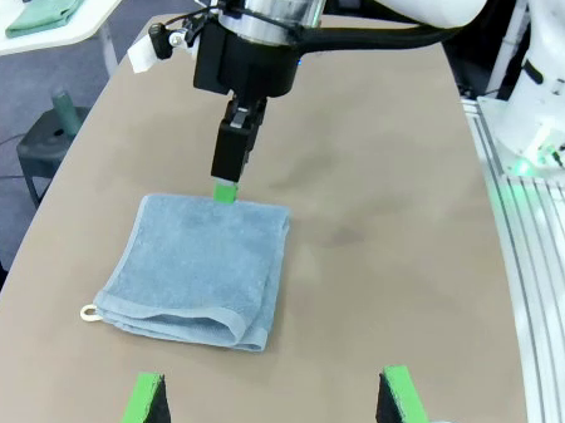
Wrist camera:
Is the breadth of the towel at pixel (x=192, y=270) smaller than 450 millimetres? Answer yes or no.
Yes.
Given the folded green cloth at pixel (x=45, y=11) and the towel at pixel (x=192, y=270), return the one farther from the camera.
folded green cloth
